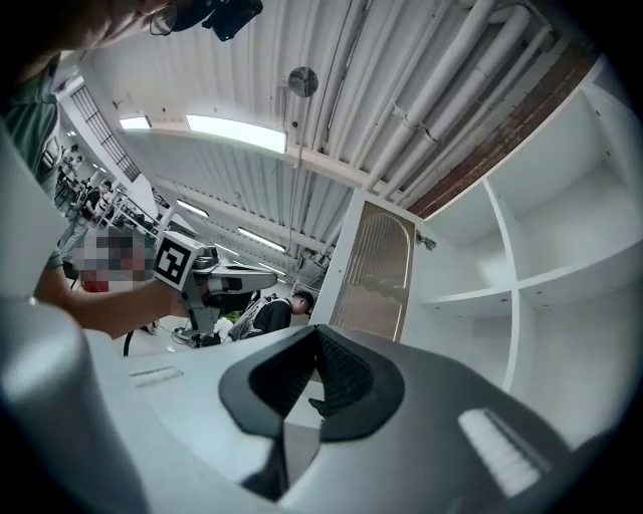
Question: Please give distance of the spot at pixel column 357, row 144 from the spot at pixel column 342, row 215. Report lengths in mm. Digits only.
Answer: 1166

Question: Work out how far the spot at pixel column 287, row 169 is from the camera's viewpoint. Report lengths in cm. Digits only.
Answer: 185.6

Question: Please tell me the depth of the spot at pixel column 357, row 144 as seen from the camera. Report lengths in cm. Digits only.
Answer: 128.7

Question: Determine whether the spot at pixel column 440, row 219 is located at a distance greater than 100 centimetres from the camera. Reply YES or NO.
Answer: NO.

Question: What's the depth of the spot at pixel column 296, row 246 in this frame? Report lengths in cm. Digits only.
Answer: 373.4

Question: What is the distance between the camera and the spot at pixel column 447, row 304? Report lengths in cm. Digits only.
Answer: 30.9

